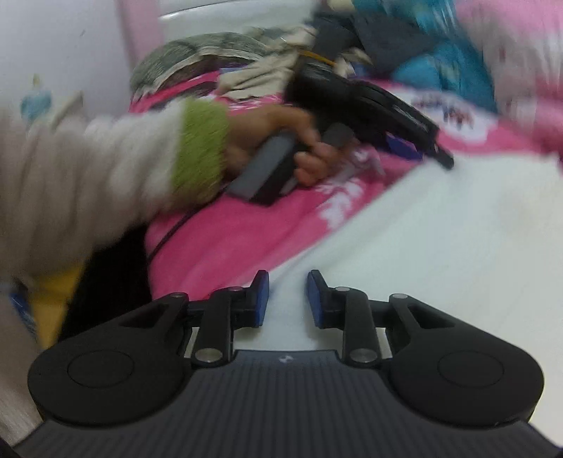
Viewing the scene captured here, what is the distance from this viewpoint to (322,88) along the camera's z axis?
222mm

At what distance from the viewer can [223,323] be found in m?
0.071

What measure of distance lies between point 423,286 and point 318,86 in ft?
0.638

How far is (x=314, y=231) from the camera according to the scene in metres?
0.208

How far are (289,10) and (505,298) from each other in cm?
109.3

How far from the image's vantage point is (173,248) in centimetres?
20.5

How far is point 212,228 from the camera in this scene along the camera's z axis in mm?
212

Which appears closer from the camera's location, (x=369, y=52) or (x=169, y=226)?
(x=169, y=226)

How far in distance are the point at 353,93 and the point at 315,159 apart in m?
0.073

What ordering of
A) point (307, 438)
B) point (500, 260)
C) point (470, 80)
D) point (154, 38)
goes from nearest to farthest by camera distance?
point (307, 438)
point (500, 260)
point (470, 80)
point (154, 38)

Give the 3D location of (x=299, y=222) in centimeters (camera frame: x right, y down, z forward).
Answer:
(1.1, 0.1, 22.1)

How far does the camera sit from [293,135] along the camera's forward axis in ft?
0.791

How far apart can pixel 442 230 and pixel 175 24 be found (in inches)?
38.41

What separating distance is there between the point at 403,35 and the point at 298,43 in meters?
0.255

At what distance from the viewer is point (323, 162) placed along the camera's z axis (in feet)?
0.803

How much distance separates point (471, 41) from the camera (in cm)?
35.0

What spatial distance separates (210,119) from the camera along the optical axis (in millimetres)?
225

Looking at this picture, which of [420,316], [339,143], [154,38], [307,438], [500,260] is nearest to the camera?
[307,438]

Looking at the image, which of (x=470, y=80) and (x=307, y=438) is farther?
(x=470, y=80)

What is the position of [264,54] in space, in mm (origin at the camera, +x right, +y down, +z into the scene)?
(-58, -439, 594)

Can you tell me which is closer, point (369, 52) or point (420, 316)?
point (420, 316)

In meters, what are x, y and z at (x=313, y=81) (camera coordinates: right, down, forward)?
(0.025, -0.131, 0.222)

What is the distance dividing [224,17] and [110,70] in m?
0.461
